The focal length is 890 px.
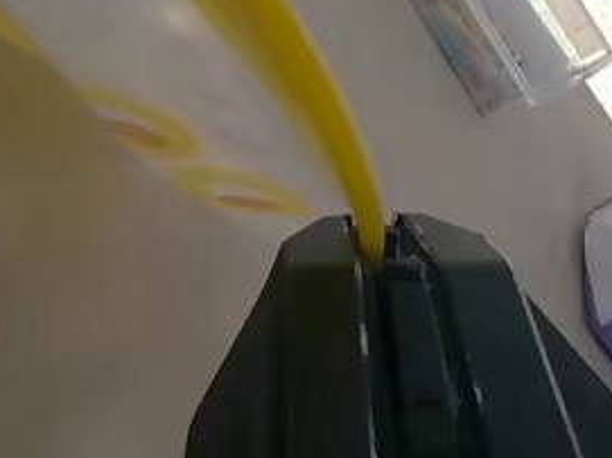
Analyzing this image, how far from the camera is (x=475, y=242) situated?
8.3cm

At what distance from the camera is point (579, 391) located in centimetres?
7.0

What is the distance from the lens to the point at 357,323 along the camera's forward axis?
0.234 feet

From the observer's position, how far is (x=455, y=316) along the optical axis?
0.07 m

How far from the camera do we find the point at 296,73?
0.252 feet

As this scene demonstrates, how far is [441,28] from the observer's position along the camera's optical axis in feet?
1.29

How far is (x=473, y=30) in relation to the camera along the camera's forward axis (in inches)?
15.44

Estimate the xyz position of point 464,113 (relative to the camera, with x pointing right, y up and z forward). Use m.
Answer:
(0.068, 0.049, 0.381)

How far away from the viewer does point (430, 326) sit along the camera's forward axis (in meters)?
0.07

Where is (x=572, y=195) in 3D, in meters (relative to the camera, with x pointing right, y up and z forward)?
(0.135, 0.017, 0.452)

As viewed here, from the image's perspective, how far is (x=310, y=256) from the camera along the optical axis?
7.8cm

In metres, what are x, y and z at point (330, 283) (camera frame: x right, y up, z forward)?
(0.002, -0.005, 0.075)
